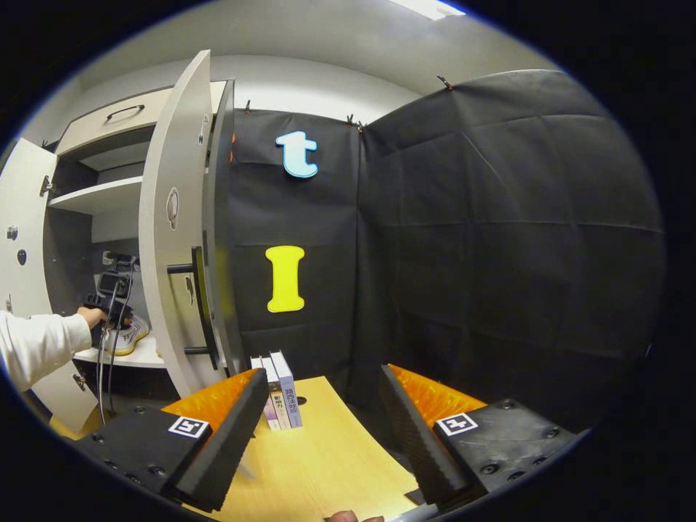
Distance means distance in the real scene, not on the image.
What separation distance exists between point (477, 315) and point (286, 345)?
80.7 cm

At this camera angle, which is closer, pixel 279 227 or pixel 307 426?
pixel 307 426

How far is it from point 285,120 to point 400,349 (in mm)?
1299

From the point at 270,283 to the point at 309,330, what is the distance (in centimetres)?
31.7

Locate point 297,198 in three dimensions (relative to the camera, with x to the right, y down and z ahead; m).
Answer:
(-0.215, -0.313, 0.968)

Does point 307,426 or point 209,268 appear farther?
point 307,426

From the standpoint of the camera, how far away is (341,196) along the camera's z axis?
42.00 inches

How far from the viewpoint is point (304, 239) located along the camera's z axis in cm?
99.3

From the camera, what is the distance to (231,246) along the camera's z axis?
0.842 m

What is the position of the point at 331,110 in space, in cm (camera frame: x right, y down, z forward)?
(-6.2, -95.4, 104.8)

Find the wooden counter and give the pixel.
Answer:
(320,463)

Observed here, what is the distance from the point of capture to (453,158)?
25.56 inches

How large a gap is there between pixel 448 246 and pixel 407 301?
29.5cm

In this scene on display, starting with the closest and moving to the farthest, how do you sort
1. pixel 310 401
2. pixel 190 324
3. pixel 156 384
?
pixel 190 324 < pixel 156 384 < pixel 310 401

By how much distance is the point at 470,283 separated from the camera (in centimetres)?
63.2

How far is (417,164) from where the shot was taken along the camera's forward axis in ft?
2.587

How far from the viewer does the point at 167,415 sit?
0.176ft

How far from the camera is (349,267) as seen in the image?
1.101 metres

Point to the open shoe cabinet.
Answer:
(102,200)
